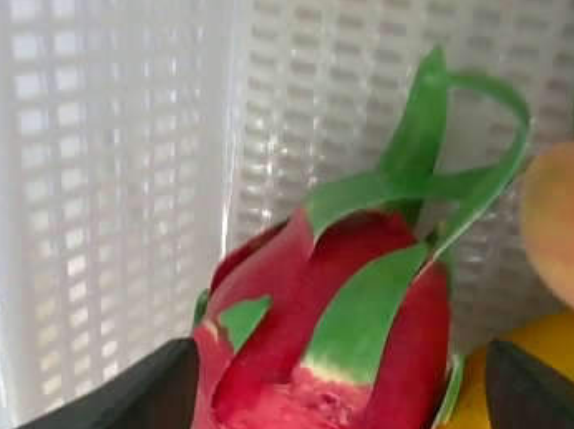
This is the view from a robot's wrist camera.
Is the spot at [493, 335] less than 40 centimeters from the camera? Yes
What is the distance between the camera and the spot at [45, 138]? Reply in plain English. Maybe 19.9 centimeters.
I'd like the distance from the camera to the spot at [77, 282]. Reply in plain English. About 22.7 centimeters from the camera.
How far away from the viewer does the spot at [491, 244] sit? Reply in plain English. 25.0 centimeters, roughly.
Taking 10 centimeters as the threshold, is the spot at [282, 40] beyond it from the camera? Yes
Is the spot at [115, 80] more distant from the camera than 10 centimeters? Yes
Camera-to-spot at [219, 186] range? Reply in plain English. 27.7 centimeters, roughly.
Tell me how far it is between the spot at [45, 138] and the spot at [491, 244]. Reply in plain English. ~16.3 centimeters
